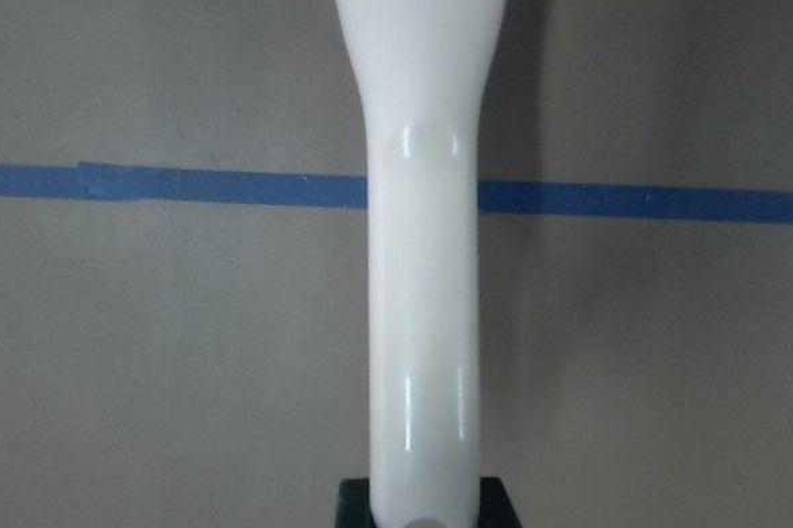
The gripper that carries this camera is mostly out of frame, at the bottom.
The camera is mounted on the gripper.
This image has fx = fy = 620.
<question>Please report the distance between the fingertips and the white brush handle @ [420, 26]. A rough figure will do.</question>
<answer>12 centimetres.</answer>
